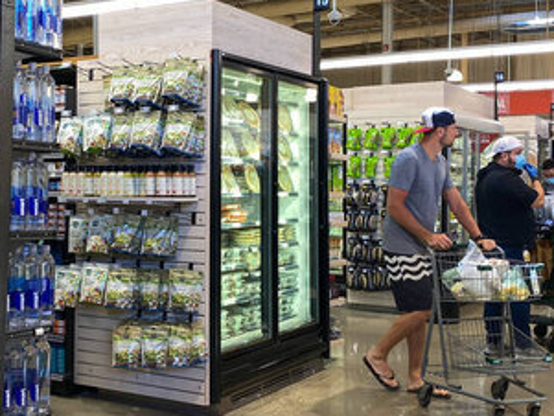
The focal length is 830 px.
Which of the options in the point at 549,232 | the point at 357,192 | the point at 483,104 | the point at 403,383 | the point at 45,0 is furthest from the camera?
the point at 483,104

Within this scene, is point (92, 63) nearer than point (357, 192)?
Yes

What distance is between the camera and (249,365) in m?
5.67

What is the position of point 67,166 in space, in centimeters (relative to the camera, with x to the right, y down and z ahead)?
(-148, -29, 574)

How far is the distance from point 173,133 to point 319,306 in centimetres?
231

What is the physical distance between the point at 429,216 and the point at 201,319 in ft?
5.69

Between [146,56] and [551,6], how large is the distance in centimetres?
1739

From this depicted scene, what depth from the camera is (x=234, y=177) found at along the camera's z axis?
580cm

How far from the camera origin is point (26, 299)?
337cm

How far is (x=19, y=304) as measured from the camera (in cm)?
335

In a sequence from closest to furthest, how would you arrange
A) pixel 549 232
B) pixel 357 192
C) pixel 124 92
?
1. pixel 124 92
2. pixel 549 232
3. pixel 357 192

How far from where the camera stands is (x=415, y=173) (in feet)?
18.9

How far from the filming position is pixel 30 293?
3379mm

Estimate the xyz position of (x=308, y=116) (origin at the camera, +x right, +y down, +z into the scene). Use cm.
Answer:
(25, -74, 674)

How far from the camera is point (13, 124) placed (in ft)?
10.7

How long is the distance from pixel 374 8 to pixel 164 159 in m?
16.7

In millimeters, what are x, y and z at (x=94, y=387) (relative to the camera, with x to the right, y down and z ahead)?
(-1264, 1244, 5698)

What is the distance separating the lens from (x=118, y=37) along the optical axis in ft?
19.3

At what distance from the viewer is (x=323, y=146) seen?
6823 millimetres

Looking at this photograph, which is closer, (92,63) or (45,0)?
(45,0)

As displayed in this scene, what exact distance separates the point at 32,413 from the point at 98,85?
286 cm

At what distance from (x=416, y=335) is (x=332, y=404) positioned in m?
0.77

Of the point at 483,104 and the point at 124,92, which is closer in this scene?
the point at 124,92
